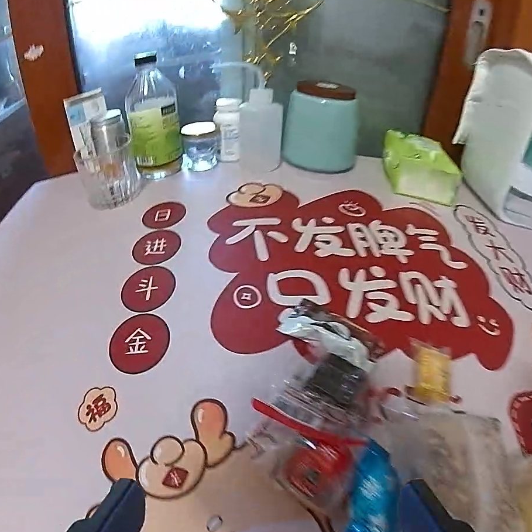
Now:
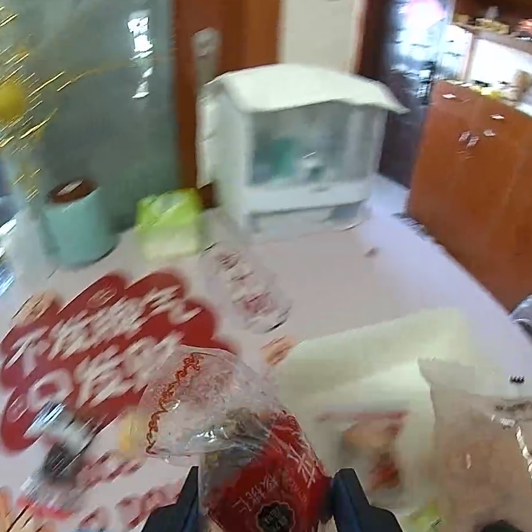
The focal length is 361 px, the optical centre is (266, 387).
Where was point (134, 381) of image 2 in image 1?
[416, 313]
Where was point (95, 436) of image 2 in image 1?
[377, 361]
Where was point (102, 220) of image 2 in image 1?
[352, 133]
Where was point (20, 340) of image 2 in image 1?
[241, 221]
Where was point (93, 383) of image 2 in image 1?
[364, 297]
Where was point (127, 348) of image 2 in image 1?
[399, 274]
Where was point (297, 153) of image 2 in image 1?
out of view
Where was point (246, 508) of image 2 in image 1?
moved
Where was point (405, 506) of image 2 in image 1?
out of view
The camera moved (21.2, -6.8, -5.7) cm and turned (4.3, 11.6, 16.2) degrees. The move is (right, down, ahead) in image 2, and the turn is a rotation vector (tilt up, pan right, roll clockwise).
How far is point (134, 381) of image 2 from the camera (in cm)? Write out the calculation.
In image 1: (416, 313)
Lens distortion: too large to triangulate
Depth ≈ 40.7 cm
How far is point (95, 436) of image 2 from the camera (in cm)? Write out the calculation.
In image 1: (377, 361)
Lens distortion: too large to triangulate
Depth ≈ 36.2 cm
